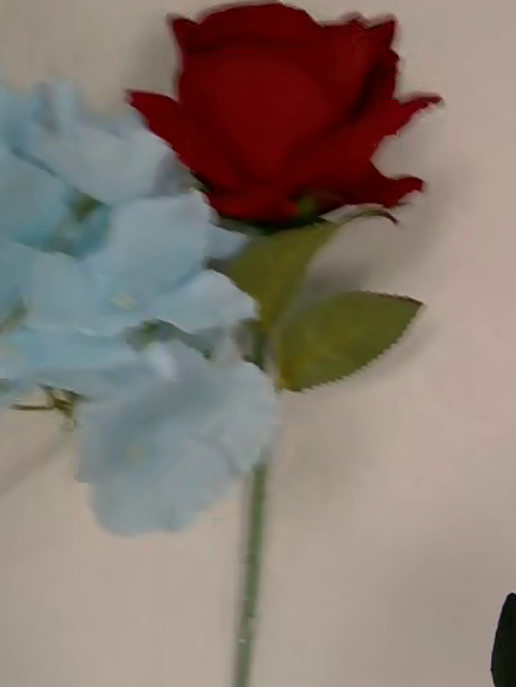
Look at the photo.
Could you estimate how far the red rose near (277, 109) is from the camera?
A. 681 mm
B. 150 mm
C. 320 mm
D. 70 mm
B

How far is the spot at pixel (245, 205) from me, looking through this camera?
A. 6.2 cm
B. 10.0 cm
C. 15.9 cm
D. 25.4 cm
C

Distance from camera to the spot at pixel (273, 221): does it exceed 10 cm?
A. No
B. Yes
B

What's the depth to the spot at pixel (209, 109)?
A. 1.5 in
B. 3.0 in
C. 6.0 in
C

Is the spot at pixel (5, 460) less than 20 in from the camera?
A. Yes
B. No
A

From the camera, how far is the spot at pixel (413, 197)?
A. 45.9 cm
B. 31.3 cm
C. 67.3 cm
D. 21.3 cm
D

